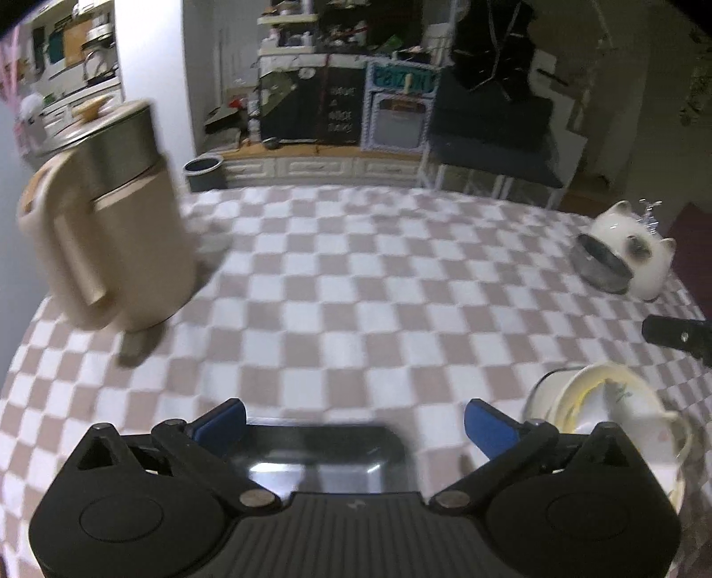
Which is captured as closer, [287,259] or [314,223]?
[287,259]

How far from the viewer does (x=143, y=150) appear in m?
0.213

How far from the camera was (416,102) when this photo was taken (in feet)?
5.092

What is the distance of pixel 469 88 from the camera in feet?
4.664

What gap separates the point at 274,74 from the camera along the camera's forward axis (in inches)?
56.85

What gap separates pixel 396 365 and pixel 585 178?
3092 millimetres

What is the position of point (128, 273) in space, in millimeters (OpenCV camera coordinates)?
(-208, -48, 251)

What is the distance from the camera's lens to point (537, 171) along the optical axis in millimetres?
1595

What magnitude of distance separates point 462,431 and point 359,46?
78.73 inches

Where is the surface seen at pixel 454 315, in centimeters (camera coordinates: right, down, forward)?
(10.8, -1.1, 35.2)

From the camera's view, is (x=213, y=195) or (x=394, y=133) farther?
(x=394, y=133)

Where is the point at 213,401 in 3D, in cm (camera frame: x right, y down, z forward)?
(-12.2, 6.6, 26.4)

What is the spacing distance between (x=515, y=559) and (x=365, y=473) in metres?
0.215

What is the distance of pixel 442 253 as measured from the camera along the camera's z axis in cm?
41.8

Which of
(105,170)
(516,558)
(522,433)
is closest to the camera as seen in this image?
(516,558)

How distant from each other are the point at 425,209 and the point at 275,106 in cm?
167.7

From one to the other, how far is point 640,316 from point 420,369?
1.337ft

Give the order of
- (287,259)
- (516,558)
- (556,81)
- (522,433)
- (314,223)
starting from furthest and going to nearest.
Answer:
(556,81), (314,223), (287,259), (522,433), (516,558)

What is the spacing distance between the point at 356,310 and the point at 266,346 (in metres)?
0.100

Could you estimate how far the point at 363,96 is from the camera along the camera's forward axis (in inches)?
61.56

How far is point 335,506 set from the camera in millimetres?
58

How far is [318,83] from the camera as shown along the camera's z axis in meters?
1.504

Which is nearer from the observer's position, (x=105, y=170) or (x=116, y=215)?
(x=105, y=170)
